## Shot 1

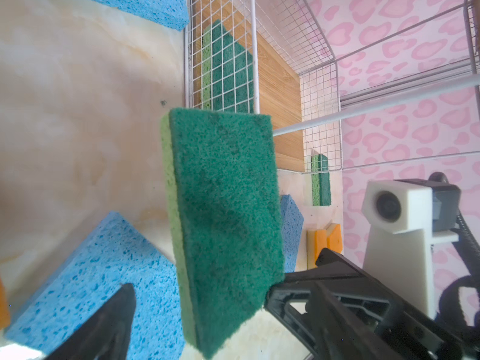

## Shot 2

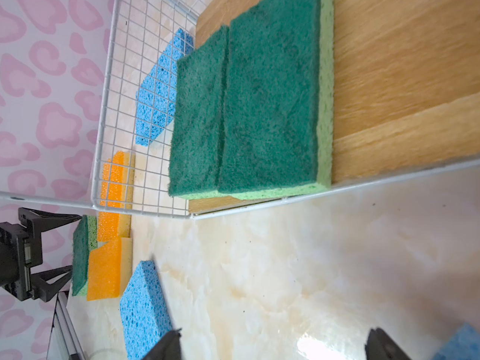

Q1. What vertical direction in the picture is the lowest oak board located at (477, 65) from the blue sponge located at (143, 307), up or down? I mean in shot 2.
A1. Up

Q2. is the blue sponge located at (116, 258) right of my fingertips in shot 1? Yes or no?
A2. No

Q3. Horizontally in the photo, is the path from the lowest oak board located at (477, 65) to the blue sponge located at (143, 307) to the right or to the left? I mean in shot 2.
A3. Left

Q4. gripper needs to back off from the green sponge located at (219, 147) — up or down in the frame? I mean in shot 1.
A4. Down

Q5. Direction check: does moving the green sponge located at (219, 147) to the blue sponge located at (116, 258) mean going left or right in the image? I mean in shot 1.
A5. Left

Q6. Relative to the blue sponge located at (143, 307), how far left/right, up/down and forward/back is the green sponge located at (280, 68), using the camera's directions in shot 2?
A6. Right 13.8 centimeters / up 17.3 centimeters / back 12.1 centimeters

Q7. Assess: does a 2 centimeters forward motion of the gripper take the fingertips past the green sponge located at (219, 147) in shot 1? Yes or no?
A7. No

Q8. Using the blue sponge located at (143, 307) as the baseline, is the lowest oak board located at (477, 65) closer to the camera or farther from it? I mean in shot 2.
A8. Closer

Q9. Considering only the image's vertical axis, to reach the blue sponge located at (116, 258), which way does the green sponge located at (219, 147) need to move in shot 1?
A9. Down

